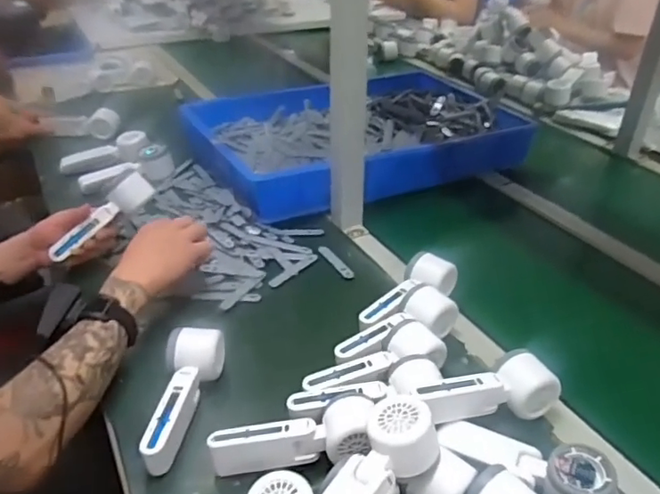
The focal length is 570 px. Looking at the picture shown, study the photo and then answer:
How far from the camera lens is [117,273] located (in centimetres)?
66.2

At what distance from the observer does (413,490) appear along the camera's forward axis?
49.0 centimetres

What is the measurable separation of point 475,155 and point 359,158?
0.29 meters

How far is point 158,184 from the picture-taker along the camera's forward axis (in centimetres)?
104.3

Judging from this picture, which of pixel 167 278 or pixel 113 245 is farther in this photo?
pixel 113 245

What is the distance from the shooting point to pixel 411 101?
1124 mm

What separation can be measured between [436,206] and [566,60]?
0.70 meters

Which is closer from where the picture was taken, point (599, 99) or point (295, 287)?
point (295, 287)

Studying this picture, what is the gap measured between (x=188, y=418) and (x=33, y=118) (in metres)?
0.88

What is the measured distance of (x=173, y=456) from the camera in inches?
21.95

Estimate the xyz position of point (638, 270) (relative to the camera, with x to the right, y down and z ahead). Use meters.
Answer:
(0.458, 0.034, 0.827)

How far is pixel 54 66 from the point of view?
1.50 meters

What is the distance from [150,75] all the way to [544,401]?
1.32m

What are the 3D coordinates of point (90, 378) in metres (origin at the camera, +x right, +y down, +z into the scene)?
(-0.237, 0.131, 0.571)

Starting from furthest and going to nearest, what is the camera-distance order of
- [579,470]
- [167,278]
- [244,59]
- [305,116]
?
1. [244,59]
2. [305,116]
3. [167,278]
4. [579,470]

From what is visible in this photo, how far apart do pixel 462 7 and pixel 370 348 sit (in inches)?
75.30

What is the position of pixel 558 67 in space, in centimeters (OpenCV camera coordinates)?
(57.4, -45.1, 140.7)

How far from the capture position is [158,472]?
1.779ft

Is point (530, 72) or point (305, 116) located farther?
point (530, 72)

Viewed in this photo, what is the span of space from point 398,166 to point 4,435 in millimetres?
699

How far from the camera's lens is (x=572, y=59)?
147.6cm

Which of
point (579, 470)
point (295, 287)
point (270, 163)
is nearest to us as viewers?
point (579, 470)

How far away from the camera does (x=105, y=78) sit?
1481mm
